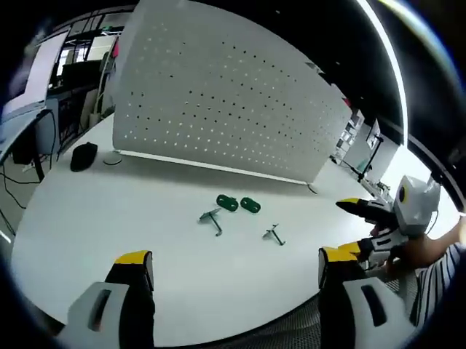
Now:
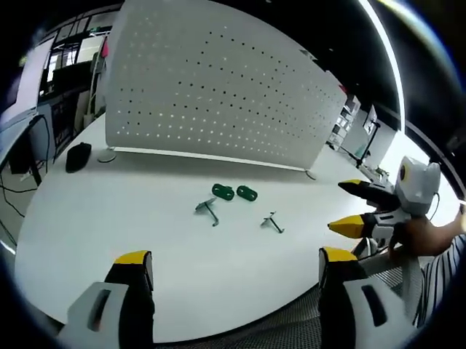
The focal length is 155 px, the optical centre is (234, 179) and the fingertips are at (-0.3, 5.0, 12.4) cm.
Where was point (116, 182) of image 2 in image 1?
[121, 185]
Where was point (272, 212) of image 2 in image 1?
[274, 224]
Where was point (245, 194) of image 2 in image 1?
[249, 206]
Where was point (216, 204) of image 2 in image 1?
[220, 215]
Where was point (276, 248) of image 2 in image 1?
[277, 259]
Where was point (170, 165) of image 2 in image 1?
[176, 172]
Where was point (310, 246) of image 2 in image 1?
[310, 259]
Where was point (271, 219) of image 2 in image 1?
[273, 231]
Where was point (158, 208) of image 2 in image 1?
[162, 215]
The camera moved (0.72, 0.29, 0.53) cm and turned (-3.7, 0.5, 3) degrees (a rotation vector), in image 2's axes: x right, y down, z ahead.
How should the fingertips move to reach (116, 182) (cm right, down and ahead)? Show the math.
Same point in image 1: (121, 185)
Lens distortion: too large to triangulate
Estimated depth ≈ 23.0 cm
Right of the camera ≈ -22.4 cm
Down from the camera ≈ 0.5 cm
Offset = (right, down, depth) − fingertips = (-22.4, 0.5, 23.0) − (-0.3, 5.0, 12.4) = (-22.1, -4.5, 10.6) cm
Is that point where the fingertips would close? no
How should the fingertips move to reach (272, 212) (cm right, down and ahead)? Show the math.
Same point in image 1: (274, 224)
Lens distortion: small
Without the rotation = (274, 224) rotated by (3.7, -0.5, -3) degrees = (274, 211)
Parallax in x = 274 − 272 = 2 px, too small to triangulate
Estimated depth ≈ 29.6 cm
Right of the camera ≈ 7.5 cm
Down from the camera ≈ 6.5 cm
Offset = (right, down, depth) − fingertips = (7.5, 6.5, 29.6) − (-0.3, 5.0, 12.4) = (7.8, 1.5, 17.2) cm
Is that point where the fingertips would close? no
